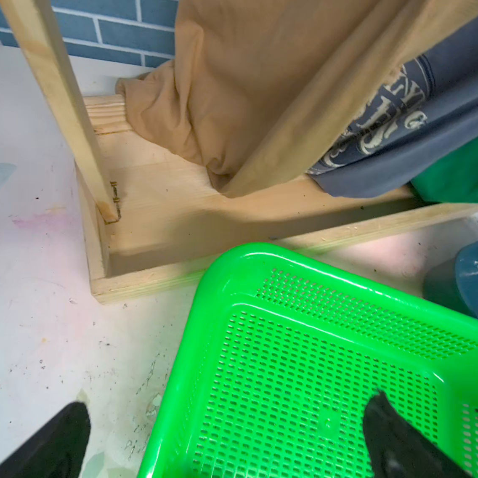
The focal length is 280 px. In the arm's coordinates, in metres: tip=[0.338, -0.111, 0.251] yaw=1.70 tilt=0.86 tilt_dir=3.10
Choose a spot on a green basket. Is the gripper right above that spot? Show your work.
Green basket: at (298, 336)
Where the gripper would land: (188, 380)
Offset right in the image: about 0.138 m
Offset up in the image: about 0.039 m
Image right, in the arm's axes = (cos(yaw), sin(yaw)) = (cos(1.70), sin(1.70)) = (-0.129, 0.992)
Image up, in the arm's axes = (-sin(yaw), cos(yaw)) = (-0.992, -0.129)
Move = offset right * image right + offset up * image up = 0.138 * (-0.129, 0.992) + 0.039 * (-0.992, -0.129) = (-0.056, 0.132) m
Goal = tip + move = (0.338, -0.111) + (-0.056, 0.132) = (0.282, 0.021) m
Length of the move = sqrt((-0.056)^2 + 0.132^2) = 0.143 m
Lined up (within 0.02 m)? 0.143 >= 0.02, so no
